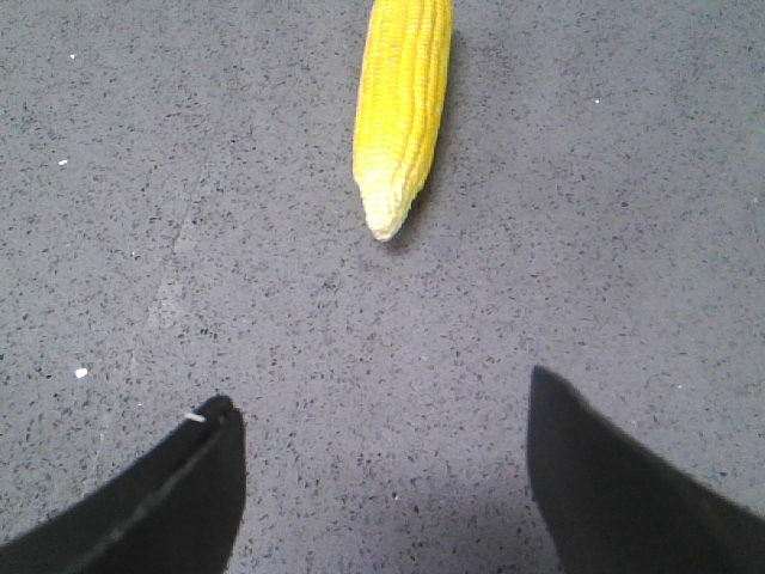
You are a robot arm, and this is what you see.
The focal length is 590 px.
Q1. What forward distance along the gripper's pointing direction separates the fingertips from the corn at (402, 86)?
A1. Around 8.9 inches forward.

